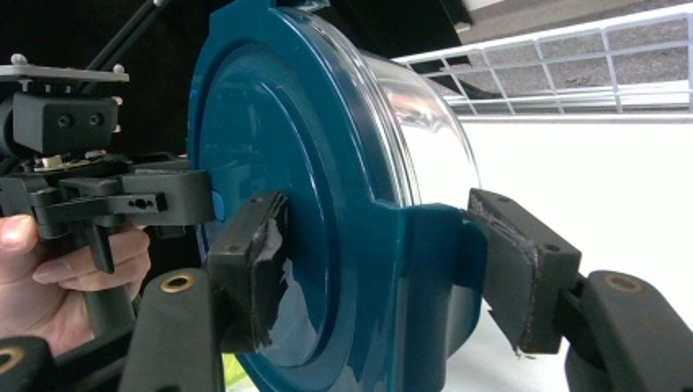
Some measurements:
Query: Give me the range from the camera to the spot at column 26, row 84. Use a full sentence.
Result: The spot at column 26, row 84 has a depth from the camera of 18.1 centimeters.
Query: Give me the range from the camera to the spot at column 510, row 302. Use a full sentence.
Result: The spot at column 510, row 302 has a depth from the camera of 7.3 centimeters.
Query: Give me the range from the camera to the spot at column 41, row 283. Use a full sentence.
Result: The spot at column 41, row 283 has a depth from the camera of 20.7 centimeters.
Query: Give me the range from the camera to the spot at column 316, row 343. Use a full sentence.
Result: The spot at column 316, row 343 has a depth from the camera of 9.7 centimeters.
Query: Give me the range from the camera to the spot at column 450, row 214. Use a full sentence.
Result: The spot at column 450, row 214 has a depth from the camera of 7.1 centimeters.
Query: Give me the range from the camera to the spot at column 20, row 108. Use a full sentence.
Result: The spot at column 20, row 108 has a depth from the camera of 18.3 centimeters.
